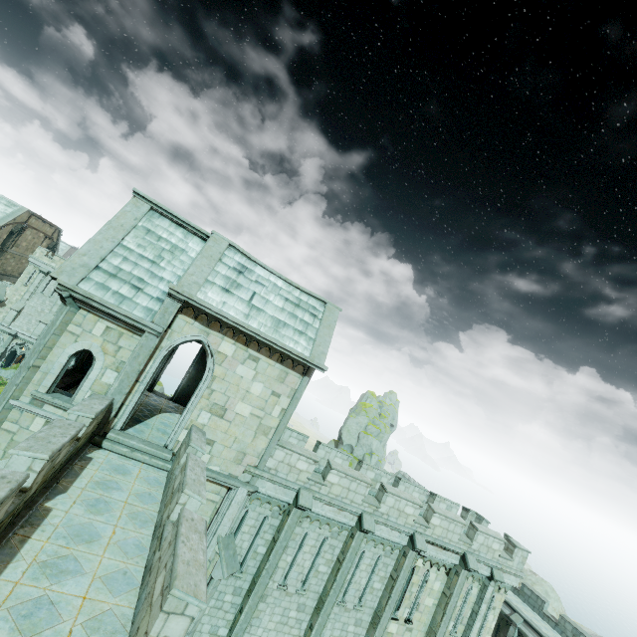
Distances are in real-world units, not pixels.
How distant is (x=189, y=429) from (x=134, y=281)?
5977 mm

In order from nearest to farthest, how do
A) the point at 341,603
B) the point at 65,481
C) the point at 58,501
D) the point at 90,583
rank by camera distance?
1. the point at 90,583
2. the point at 58,501
3. the point at 65,481
4. the point at 341,603

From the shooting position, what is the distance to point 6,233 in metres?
41.5

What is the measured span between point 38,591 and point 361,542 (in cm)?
1244

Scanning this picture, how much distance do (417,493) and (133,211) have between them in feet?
71.1

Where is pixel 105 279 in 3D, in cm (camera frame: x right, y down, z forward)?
(-764, -141, 1140)

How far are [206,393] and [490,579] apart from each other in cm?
1846

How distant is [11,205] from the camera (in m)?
41.7

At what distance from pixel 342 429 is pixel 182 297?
5059 cm

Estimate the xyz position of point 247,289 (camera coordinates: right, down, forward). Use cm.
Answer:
(-293, -121, 1312)

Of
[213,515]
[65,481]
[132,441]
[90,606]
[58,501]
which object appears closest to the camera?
[90,606]

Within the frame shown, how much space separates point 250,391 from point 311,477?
4.78 meters

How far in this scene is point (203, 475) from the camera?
9023mm

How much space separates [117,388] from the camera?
11.2 m

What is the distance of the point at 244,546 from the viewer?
13250 mm

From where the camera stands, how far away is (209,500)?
496 inches

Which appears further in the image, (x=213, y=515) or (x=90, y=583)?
(x=213, y=515)

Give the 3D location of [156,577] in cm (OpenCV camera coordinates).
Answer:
(-300, 480, 590)

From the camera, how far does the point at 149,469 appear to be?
433 inches

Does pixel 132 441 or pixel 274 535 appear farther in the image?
pixel 274 535

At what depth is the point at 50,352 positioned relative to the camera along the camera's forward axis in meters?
10.9

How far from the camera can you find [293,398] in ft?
44.7

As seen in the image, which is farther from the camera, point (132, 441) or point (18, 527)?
point (132, 441)
